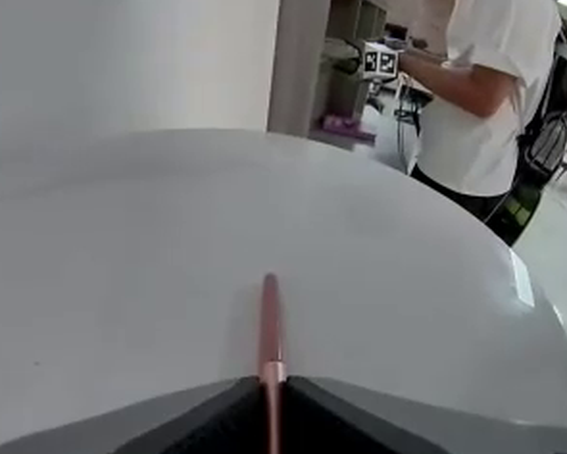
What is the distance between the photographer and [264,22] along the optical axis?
26.20 inches

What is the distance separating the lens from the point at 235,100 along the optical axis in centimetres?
71.6

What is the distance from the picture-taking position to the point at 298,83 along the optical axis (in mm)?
787

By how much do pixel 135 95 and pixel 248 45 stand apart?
1.157 ft

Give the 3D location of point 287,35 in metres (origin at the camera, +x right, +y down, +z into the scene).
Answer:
(0.014, -0.520, 0.711)

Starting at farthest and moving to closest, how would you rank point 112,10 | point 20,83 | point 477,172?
point 477,172
point 112,10
point 20,83

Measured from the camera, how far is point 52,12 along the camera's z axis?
255 millimetres

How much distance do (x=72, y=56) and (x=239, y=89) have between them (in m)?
0.451

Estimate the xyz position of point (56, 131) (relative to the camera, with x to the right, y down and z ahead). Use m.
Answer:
(-0.326, -0.141, 0.344)

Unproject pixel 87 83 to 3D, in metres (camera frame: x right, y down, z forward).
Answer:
(-0.286, -0.215, 0.354)

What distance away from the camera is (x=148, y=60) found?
1.425ft

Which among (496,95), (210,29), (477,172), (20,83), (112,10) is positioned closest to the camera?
(20,83)

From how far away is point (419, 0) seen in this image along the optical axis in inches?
175.06

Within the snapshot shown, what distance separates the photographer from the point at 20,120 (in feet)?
0.926

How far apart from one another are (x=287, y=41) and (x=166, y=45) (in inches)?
15.47

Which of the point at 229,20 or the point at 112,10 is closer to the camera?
the point at 112,10

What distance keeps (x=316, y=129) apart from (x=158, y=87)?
2.834ft

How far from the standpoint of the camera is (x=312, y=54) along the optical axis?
724 mm

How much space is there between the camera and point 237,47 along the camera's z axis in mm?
625

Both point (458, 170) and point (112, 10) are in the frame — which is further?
point (458, 170)

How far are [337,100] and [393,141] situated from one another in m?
0.321

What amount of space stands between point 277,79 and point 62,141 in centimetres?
61.8

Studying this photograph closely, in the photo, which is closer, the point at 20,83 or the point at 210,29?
the point at 20,83
